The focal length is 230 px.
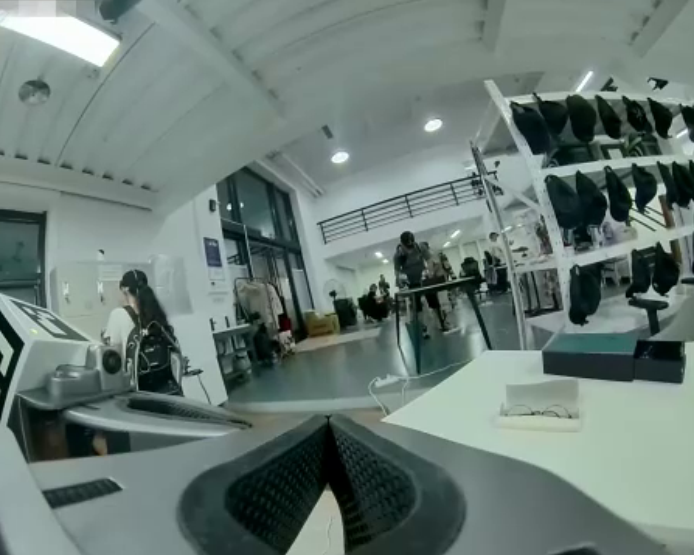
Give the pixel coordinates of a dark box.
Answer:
[617, 358]

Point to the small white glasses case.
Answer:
[544, 405]

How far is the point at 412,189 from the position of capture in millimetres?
6204

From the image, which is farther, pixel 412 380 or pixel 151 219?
pixel 151 219

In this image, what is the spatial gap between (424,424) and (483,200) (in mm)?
7141

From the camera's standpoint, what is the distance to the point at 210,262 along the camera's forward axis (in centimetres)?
309.8

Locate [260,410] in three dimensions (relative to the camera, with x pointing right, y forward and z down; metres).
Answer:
(-0.823, 1.943, 1.261)

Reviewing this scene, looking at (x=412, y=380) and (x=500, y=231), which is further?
(x=412, y=380)

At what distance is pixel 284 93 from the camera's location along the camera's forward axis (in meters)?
1.673

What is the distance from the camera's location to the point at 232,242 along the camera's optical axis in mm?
4167

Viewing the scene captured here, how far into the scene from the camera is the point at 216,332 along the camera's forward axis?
2609mm

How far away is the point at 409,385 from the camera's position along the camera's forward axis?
67.08 inches

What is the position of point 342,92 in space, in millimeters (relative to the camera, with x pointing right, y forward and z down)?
(-17, 1735, -1561)

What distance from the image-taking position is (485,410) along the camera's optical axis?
458 millimetres

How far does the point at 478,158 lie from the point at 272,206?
5.220 metres

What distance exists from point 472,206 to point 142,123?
7.017 meters

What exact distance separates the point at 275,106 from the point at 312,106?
1.030ft

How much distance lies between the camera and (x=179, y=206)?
8.099 feet
